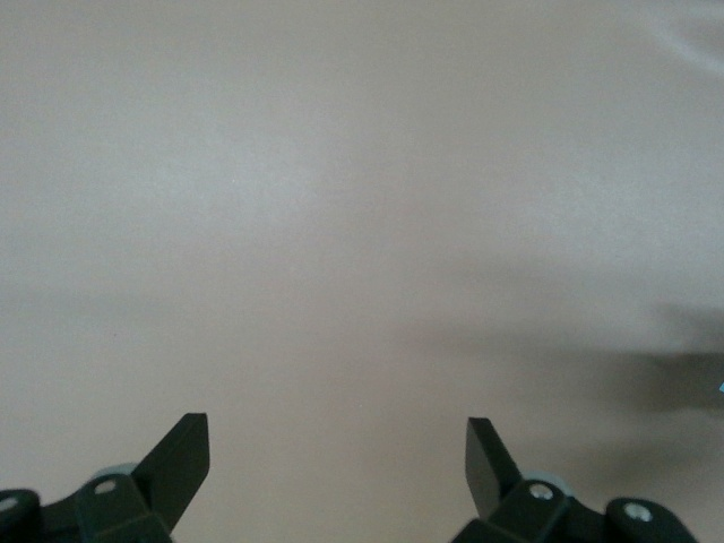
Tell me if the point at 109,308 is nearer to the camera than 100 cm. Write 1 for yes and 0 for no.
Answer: 1
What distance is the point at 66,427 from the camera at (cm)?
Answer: 61.7
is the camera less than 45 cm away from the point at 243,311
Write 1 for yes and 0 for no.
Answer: 0
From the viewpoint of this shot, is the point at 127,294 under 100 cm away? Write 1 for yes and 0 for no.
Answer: 1
